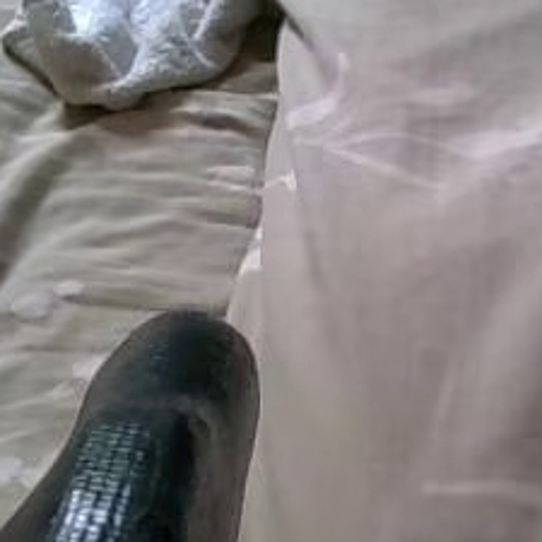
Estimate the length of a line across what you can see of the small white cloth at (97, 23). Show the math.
Real size ≈ 14.8 cm
Endpoints: (7, 28), (255, 17)
Size in the image = √((255 − 7)² + (28 − 17)²) = 248 px
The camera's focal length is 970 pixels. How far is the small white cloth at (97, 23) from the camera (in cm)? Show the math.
Distance from the camera = focal length × real size / size in the image = 970 × 14.8 / 248 = 57.9 cm
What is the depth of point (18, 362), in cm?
43.1
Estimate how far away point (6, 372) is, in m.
0.43
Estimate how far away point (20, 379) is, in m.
0.42
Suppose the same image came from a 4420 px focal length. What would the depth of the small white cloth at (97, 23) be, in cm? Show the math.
Distance from the camera = focal length × real size / size in the image = 4420 × 14.8 / 248 = 263.8 cm
